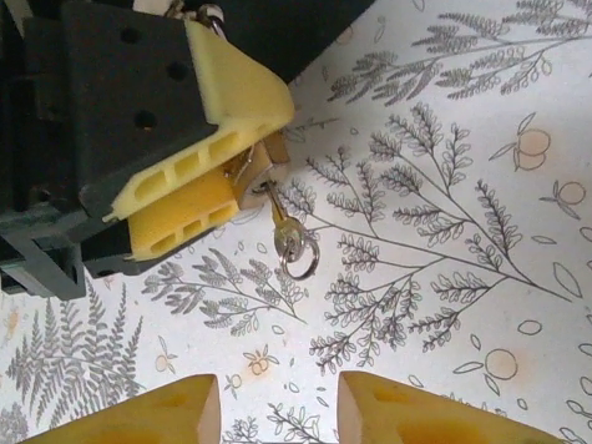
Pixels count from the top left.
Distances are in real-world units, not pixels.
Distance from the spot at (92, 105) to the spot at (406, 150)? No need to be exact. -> 113 mm or so.
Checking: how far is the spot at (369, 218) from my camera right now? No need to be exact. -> Maybe 187 mm.
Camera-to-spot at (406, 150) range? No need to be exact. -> About 184 mm.
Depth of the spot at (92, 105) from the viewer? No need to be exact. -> Roughly 117 mm from the viewpoint.
